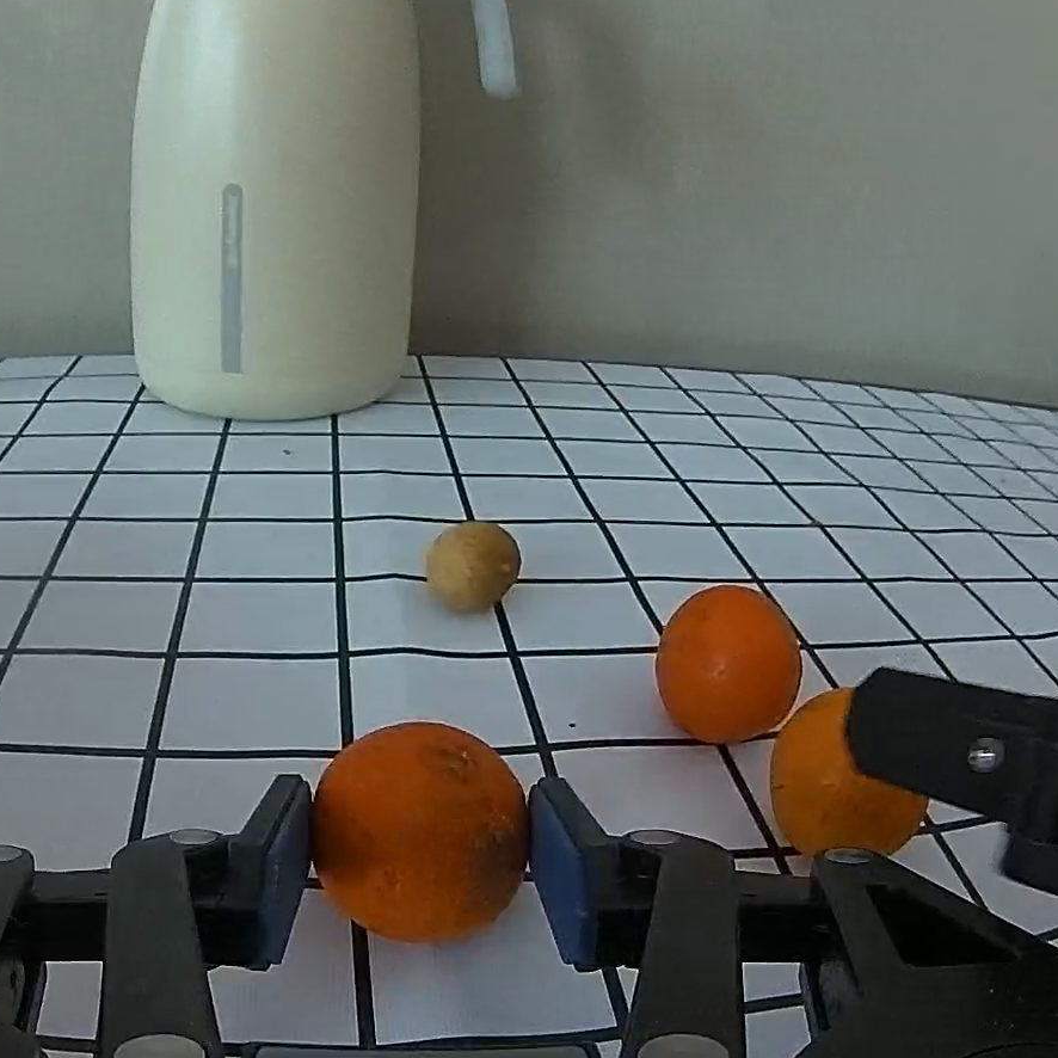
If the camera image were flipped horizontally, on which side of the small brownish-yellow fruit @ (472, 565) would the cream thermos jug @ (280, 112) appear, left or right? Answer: right
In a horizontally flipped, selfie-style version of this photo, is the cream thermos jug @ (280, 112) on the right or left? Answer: right
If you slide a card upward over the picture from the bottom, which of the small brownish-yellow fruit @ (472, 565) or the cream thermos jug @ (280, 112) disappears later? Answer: the cream thermos jug
